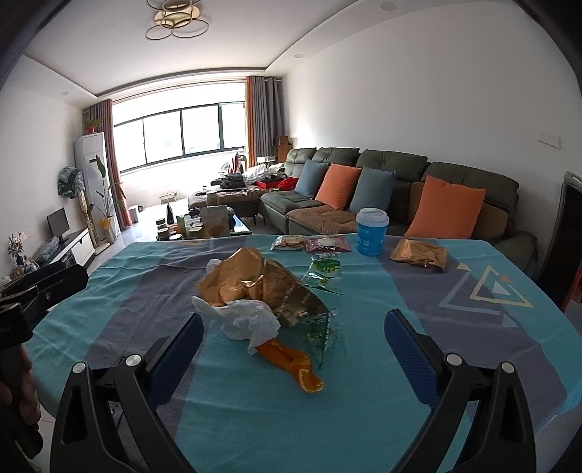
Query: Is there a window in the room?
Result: Yes
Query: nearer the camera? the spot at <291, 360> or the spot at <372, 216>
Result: spot at <291, 360>
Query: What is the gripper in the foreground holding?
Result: Nothing
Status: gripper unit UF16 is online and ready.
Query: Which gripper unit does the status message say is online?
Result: UF16
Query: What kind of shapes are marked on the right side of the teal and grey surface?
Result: Triangle outlines
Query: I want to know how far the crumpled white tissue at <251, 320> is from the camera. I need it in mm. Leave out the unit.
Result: 197
